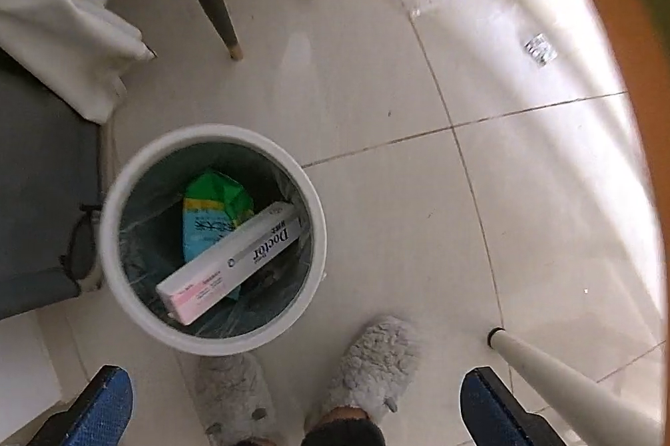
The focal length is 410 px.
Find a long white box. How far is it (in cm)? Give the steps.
Pixel: (232, 261)
Edges: (218, 241), (247, 279)
Apparent size = sqrt((247 - 218)^2 + (279 - 241)^2) = 48 px
Actual size ≈ 5.8 cm
Depth = focal length * actual size / apparent size = 410 * 5.8 / 48 = 49.5 cm
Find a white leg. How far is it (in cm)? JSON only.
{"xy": [551, 375], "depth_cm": 46.1}
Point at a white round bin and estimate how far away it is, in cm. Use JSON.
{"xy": [138, 308], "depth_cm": 44.2}
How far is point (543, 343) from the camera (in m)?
0.69
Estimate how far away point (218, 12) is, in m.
0.49
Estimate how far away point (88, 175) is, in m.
0.64
